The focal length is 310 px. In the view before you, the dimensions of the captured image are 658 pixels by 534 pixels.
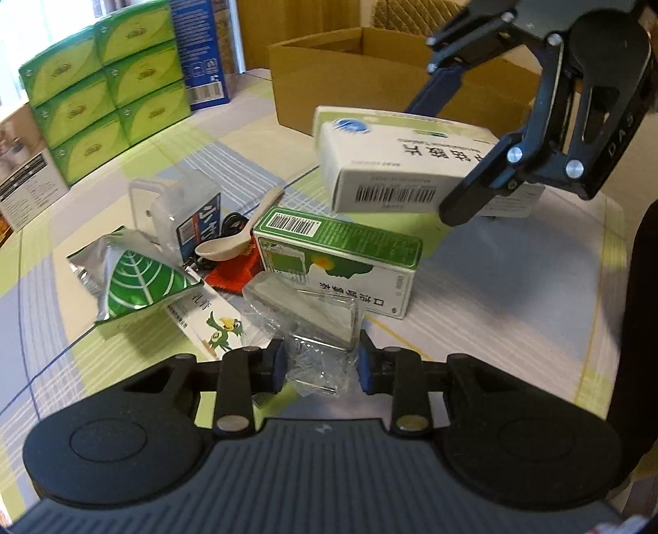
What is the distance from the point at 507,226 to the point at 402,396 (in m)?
0.28

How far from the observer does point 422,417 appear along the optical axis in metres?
0.06

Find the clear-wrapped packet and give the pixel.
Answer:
(306, 316)

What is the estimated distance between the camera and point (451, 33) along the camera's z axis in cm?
14.3

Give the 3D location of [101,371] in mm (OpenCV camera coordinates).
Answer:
(-184, 91, 195)

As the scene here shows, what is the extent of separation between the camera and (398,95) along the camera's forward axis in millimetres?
267

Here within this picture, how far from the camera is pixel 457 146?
0.14 m

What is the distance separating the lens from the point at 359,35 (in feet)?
1.39

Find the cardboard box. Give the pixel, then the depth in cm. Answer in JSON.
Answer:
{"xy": [370, 78], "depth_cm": 27.4}

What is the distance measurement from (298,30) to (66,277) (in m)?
0.83

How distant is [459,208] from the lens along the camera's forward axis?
0.435 feet

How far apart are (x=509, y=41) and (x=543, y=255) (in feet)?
0.70

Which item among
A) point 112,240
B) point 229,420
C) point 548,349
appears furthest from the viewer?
point 112,240

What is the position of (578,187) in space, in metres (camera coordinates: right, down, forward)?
(0.090, -0.027, 0.078)

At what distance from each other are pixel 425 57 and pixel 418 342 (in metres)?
0.44

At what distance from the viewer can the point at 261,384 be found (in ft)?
0.33

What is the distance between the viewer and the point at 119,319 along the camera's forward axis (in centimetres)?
17.0

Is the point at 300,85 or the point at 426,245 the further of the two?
the point at 300,85

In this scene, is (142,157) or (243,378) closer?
(243,378)
